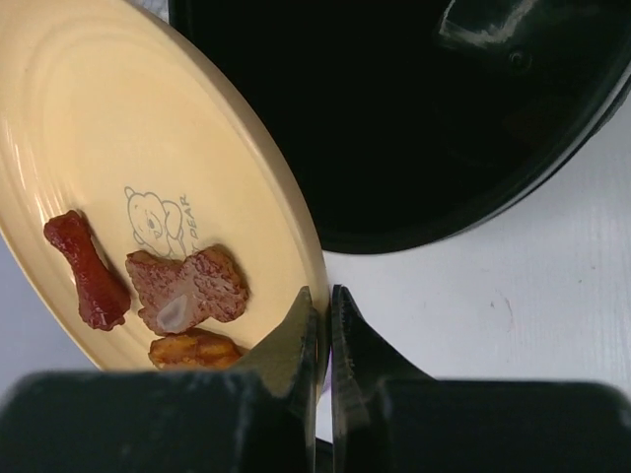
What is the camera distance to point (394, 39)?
38.4 centimetres

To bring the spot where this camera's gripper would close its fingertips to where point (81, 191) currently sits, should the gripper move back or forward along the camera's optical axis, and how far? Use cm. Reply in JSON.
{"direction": "forward", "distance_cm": 5.4}

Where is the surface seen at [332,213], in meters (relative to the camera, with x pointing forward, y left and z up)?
(0.225, -0.009, 0.012)

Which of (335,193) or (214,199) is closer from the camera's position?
(214,199)

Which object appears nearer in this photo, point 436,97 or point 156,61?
point 156,61

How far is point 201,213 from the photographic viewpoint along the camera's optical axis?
16.7 centimetres

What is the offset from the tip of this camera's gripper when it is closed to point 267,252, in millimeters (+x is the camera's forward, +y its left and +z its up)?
(5, 21, 13)

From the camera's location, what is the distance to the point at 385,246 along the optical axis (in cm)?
17.5

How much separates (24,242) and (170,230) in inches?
3.99

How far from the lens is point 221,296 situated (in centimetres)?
17.6

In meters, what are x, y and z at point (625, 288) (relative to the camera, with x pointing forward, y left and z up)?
(0.350, -0.264, -0.044)

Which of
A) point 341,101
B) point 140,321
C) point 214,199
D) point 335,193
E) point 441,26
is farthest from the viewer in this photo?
point 441,26

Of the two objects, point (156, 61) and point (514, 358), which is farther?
point (514, 358)

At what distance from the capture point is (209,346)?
0.630 ft

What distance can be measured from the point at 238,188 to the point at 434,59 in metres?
0.32

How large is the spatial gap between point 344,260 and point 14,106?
0.41 m

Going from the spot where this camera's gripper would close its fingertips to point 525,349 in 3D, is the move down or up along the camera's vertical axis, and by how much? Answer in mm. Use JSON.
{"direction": "down", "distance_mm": 94}

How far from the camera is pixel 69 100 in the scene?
0.17 metres

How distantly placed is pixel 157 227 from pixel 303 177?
98mm

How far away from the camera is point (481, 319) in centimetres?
44.2

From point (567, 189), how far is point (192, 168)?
0.34 metres

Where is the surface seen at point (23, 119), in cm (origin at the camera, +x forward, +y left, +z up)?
(19.1, 12.9, 5.1)

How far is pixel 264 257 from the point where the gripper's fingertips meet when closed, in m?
0.03

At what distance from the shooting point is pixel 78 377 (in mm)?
34

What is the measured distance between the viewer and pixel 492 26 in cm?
37.2

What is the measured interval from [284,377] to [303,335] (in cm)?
2.4

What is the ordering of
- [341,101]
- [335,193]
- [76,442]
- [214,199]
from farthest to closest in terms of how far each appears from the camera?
[341,101], [335,193], [214,199], [76,442]
